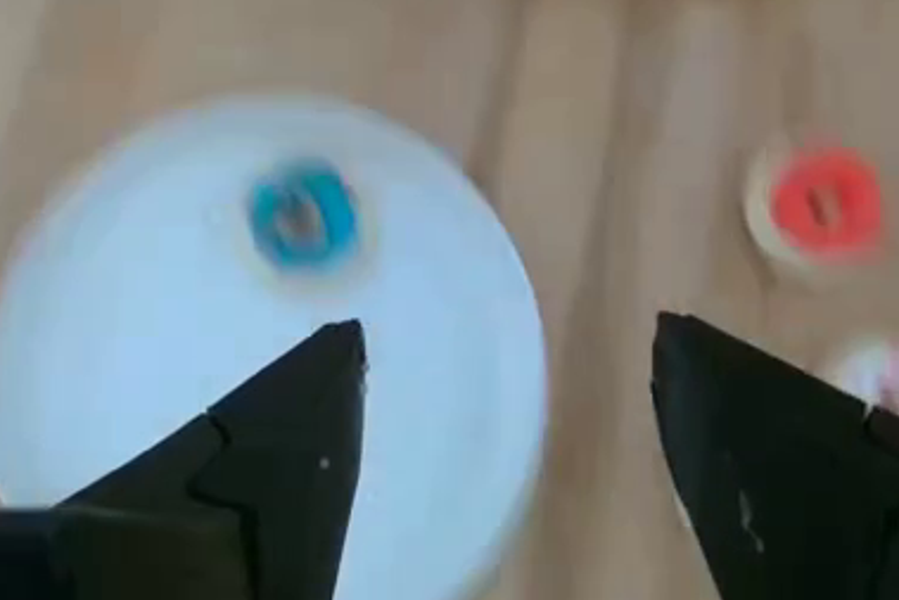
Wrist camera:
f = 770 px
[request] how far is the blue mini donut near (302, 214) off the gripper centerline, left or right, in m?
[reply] Maybe 0.058m left.
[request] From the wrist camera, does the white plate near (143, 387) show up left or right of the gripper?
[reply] Left, judging by the image.
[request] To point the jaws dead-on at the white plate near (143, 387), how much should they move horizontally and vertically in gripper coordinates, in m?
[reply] Move the gripper 0.115m left and 0.103m down.
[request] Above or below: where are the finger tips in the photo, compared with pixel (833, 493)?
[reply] In the photo, the finger tips are above pixel (833, 493).
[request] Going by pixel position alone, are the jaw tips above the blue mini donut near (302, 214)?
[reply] No.
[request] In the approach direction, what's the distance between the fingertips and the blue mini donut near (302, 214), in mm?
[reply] About 167mm.
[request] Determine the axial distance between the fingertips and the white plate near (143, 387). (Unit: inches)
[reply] Close to 5.6in.
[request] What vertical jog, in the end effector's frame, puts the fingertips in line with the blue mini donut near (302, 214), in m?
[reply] You'd move 0.045m down.
